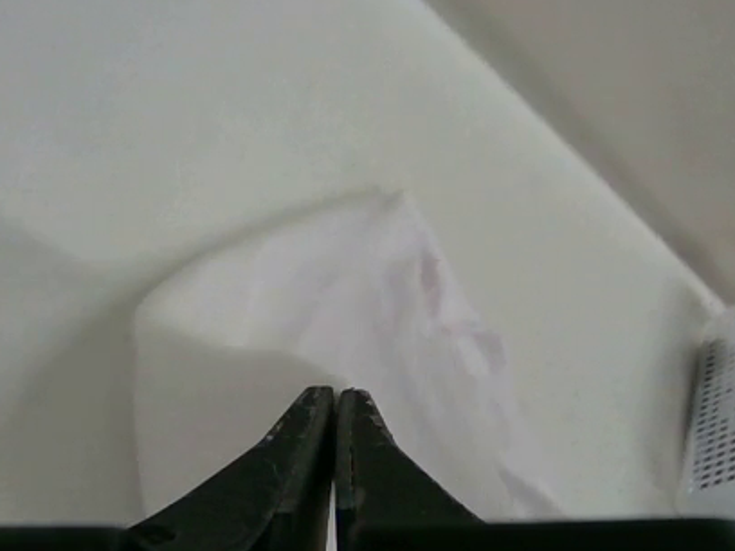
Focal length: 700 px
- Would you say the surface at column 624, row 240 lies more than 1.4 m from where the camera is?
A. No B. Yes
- A. No
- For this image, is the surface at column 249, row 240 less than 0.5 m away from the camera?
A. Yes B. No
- A. Yes
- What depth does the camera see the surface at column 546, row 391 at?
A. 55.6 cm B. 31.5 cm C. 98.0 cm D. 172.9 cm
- A. 55.6 cm
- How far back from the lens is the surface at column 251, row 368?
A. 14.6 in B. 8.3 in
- A. 14.6 in
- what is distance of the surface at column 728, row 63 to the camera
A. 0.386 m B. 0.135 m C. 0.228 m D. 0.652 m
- D. 0.652 m
